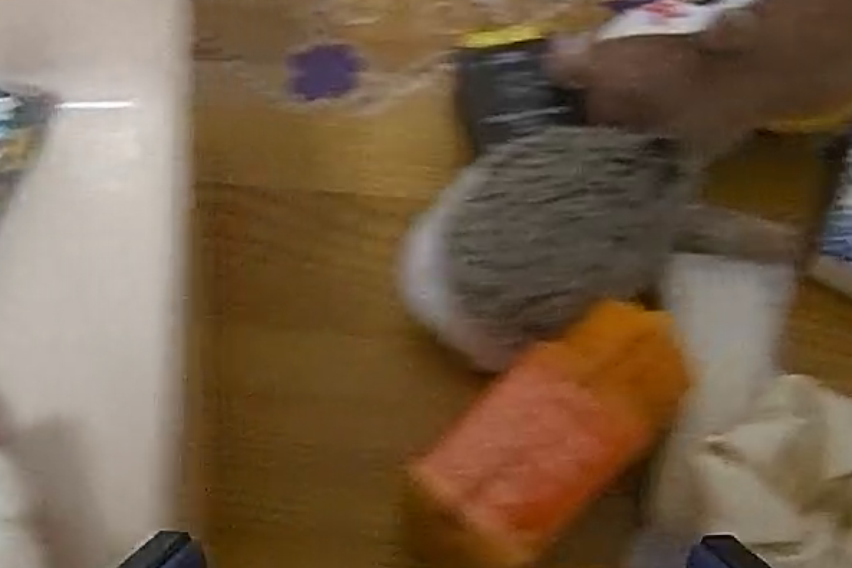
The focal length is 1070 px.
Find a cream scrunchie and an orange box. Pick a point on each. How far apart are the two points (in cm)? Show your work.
Cream scrunchie: at (799, 495), depth ≈ 25.8 cm
Orange box: at (548, 437), depth ≈ 25.0 cm
Difference in the image plane ≈ 6.7 cm
Depth difference = 25.8 - 25.0 = 0.8 cm
Distance = √(difference in the image plane² + depth difference²) = √(6.7² + 0.8²) = 6.7 cm
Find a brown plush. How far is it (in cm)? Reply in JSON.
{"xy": [742, 49], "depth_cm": 29.3}
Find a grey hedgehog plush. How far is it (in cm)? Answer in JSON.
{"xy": [540, 250], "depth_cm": 28.7}
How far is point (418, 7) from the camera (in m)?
0.37
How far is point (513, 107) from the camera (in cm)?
31.4
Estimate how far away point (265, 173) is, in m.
0.34
